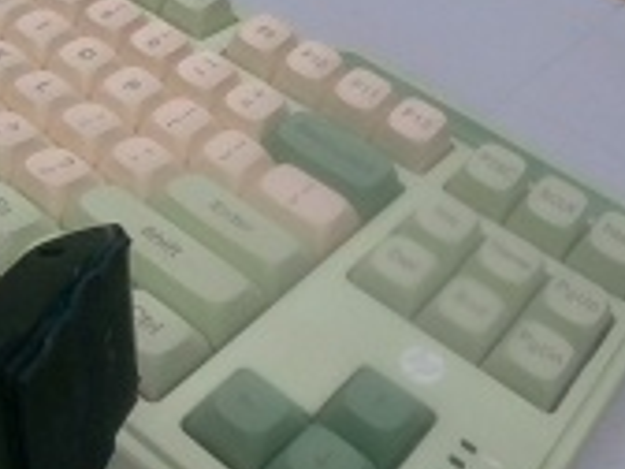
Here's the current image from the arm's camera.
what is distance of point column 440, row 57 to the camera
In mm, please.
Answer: 342mm.
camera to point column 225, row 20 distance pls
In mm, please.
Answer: 263mm.
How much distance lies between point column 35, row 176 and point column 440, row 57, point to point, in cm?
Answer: 19.9cm.
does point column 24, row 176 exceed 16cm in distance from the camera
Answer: Yes.
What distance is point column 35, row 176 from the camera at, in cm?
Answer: 19.5cm.
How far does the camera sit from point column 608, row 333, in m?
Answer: 0.197m.
